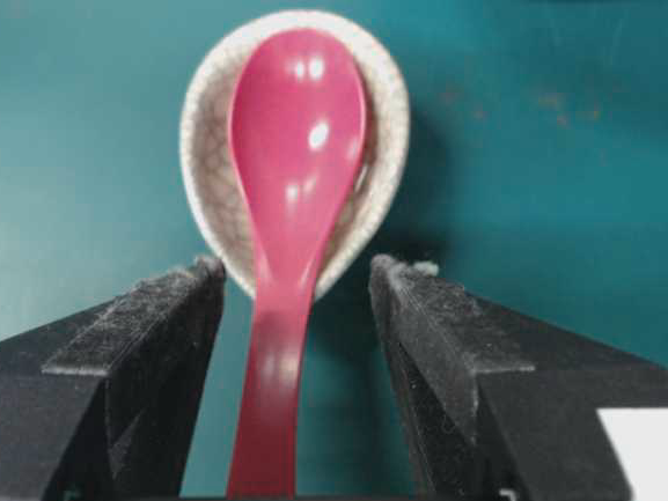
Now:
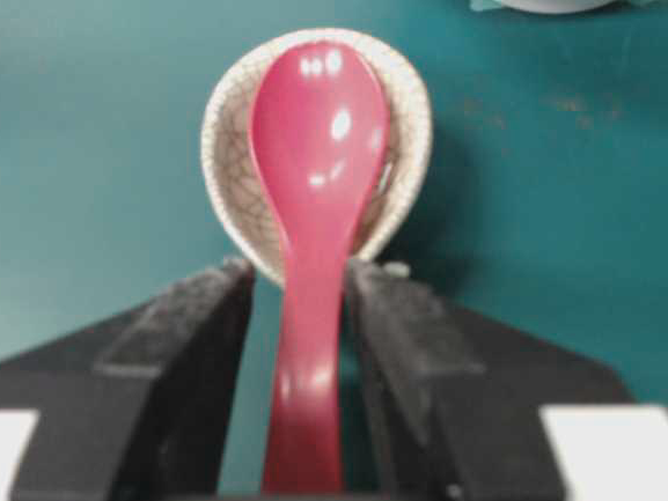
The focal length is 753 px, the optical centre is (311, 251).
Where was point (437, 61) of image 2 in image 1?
[423, 39]
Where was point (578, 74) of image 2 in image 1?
[565, 65]
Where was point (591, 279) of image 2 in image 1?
[553, 295]
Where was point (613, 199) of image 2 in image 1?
[584, 210]
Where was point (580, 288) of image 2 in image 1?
[542, 304]
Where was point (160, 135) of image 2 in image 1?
[137, 105]
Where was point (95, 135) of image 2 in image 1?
[70, 101]
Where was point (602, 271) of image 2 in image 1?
[565, 287]
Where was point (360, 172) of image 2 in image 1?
[334, 188]
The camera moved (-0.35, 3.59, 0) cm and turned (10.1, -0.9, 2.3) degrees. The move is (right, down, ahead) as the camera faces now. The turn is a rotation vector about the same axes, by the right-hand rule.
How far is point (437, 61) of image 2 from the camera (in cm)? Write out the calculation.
Match in image 1: (423, 39)
Lens distortion: small
Corrected for the turn = (423, 39) rotated by (-10.1, 0.9, -2.3) degrees = (425, 172)
Parallax in y = 172 - 61 = 111 px
Pixels from centre = 172 - 251 = -79 px
Depth = (focal length * move down - pixels from centre * move ahead) / parallax = (753 * 3.59 - (-79) * 0) / 111 = (2703.27 - 0) / 111 = 2703.27 / 111 = 24.4 cm
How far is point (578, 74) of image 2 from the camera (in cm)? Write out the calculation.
Match in image 1: (565, 65)
Lens distortion: small
Corrected for the turn = (565, 65) rotated by (-10.1, 0.9, -2.3) degrees = (566, 191)
Parallax in y = 191 - 74 = 117 px
Pixels from centre = 191 - 251 = -60 px
Depth = (focal length * move down - pixels from centre * move ahead) / parallax = (753 * 3.59 - (-60) * 0) / 117 = (2703.27 - 0) / 117 = 2703.27 / 117 = 23.1 cm
